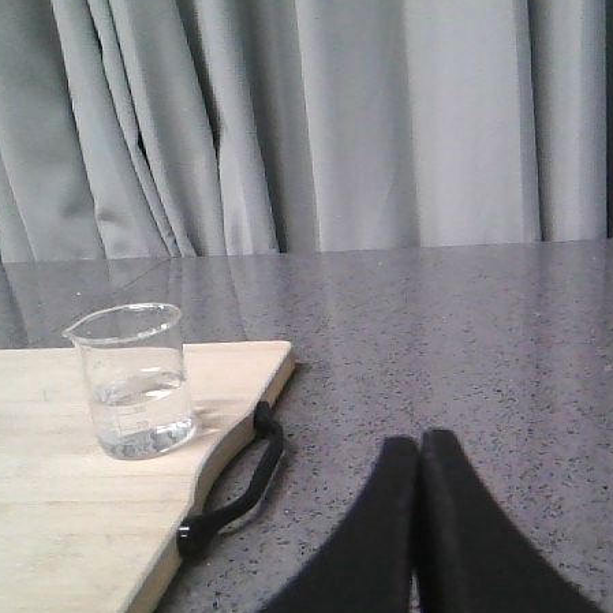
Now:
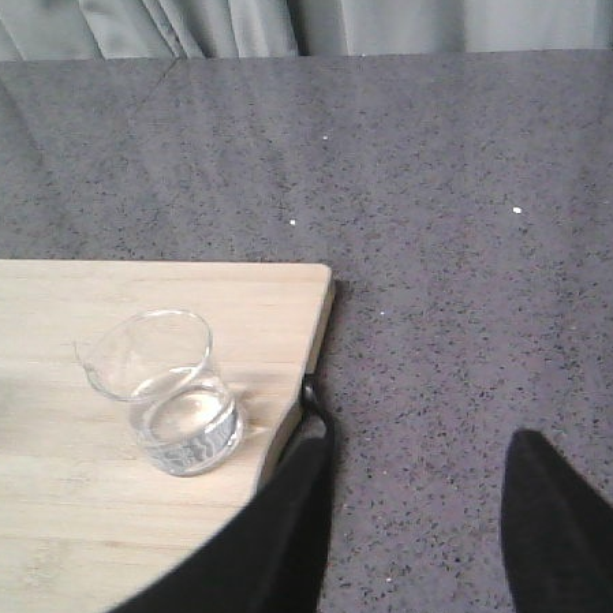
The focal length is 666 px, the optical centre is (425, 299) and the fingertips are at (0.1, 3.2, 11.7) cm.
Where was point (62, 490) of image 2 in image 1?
[10, 474]
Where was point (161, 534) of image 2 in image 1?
[104, 494]
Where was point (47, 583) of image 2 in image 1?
out of view
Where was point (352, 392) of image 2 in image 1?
[304, 424]
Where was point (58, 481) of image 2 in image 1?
[8, 469]
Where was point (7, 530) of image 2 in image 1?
out of view
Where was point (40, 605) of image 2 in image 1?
out of view
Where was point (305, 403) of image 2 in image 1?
[258, 424]
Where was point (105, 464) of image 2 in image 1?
[58, 457]
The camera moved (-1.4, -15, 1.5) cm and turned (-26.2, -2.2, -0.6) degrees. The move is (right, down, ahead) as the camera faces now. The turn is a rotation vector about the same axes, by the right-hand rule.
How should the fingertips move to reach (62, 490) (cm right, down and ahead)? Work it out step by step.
Match in image 1: (10, 474)
Lens distortion: small
Corrected for the turn = (10, 474) rotated by (26.2, 2.2, 0.6) degrees = (49, 159)
Shift in y = 159 - 490 = -331 px
Pixels from centre = 159 - 299 = -140 px
Depth = (focal length × move down - pixels from centre × move ahead) / shift = (666 × (-15) - (-140) × 1.5) / (-331) = (-9990 - (-210)) / (-331) = -9780 / (-331) = 29.5 cm
Right of the camera ≈ -15.9 cm
Down from the camera ≈ 8.4 cm
Offset = (right, down, depth) - fingertips = (-15.9, 8.4, 29.5) - (0.1, 3.2, 11.7) = (-16.0, 5.2, 17.8) cm
Is that point where the fingertips would close? no
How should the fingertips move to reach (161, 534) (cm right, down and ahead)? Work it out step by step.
Match in image 1: (104, 494)
Lens distortion: small
Corrected for the turn = (104, 494) rotated by (26.2, 2.2, 0.6) degrees = (142, 179)
Shift in y = 179 - 534 = -355 px
Pixels from centre = 179 - 299 = -120 px
Depth = (focal length × move down - pixels from centre × move ahead) / shift = (666 × (-15) - (-120) × 1.5) / (-355) = (-9990 - (-180)) / (-355) = -9810 / (-355) = 27.6 cm
Right of the camera ≈ -10.8 cm
Down from the camera ≈ 9.6 cm
Offset = (right, down, depth) - fingertips = (-10.8, 9.6, 27.6) - (0.1, 3.2, 11.7) = (-10.9, 6.4, 15.9) cm
Is that point where the fingertips would close? no
